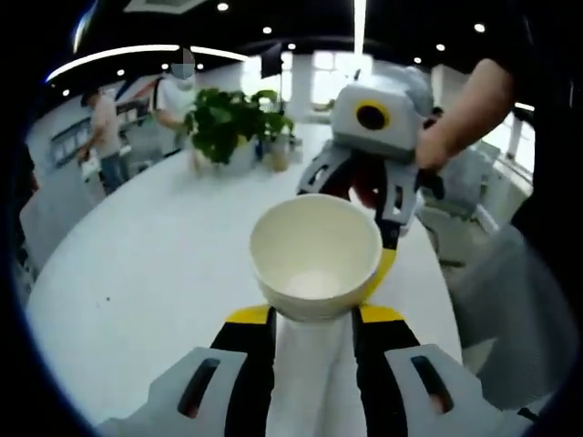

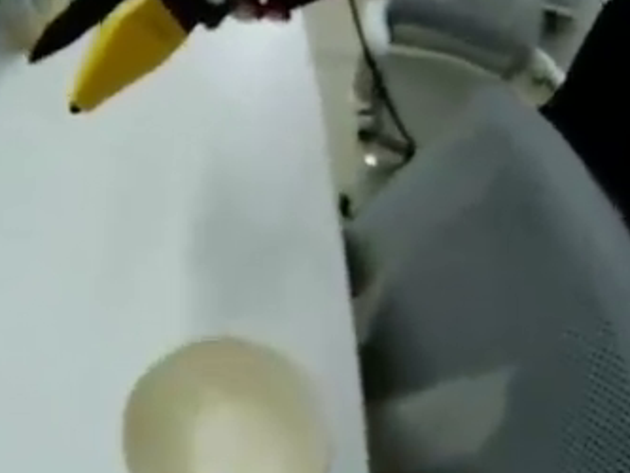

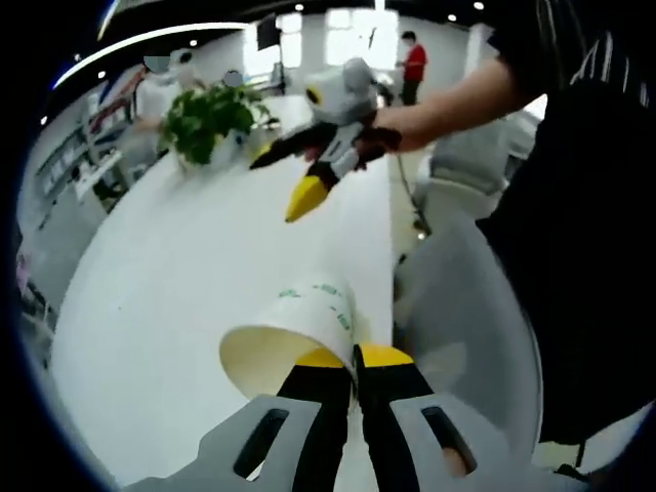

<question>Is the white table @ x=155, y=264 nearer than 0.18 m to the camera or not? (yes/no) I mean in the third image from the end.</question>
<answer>No</answer>
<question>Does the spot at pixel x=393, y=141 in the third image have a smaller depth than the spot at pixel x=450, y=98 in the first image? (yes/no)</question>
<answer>Yes</answer>
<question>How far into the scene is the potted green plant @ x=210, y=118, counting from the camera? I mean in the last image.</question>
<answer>0.442 m</answer>
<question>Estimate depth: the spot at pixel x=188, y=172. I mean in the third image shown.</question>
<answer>0.626 m</answer>
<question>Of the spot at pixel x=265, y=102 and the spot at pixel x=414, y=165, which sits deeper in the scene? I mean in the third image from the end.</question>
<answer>The spot at pixel x=265, y=102</answer>
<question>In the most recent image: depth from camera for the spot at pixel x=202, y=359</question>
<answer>0.260 m</answer>
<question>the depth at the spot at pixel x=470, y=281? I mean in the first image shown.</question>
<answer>0.226 m</answer>
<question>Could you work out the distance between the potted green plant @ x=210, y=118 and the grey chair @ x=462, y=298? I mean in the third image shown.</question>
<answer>0.714 m</answer>
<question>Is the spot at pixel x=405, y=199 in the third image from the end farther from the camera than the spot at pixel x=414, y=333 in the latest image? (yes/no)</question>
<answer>No</answer>
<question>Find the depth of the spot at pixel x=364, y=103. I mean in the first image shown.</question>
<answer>0.114 m</answer>
